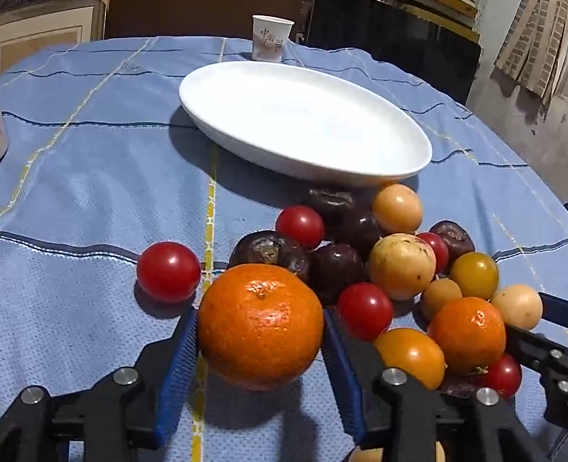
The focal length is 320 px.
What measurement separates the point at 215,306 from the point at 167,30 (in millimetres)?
1377

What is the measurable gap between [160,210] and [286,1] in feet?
4.43

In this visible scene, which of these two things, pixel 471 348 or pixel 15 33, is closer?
pixel 471 348

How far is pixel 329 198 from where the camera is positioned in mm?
210

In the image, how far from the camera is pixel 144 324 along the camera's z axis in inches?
5.54

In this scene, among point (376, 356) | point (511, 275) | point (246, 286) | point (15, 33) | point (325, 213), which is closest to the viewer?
point (376, 356)

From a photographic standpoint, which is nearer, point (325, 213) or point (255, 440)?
point (255, 440)

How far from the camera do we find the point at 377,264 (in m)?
0.17

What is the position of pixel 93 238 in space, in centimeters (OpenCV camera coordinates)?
(-11.3, 0.4, 16.8)

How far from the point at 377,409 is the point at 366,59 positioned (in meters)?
0.78

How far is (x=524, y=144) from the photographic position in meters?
1.27

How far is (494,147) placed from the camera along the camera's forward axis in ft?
1.48

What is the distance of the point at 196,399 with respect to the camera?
0.397ft

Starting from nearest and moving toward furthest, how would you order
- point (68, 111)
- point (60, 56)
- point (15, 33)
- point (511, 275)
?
point (511, 275) → point (68, 111) → point (60, 56) → point (15, 33)

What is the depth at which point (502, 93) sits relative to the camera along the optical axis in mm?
1340

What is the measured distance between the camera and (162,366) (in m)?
0.08

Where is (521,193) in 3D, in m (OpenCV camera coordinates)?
(0.332, -0.052, 0.359)

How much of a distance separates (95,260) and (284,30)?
0.49 metres

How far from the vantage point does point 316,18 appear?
1143mm

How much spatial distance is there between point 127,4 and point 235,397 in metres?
1.44

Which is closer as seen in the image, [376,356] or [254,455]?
[376,356]

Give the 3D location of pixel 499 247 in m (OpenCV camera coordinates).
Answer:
(0.206, 0.015, 0.258)

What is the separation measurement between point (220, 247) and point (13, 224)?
14.3 centimetres
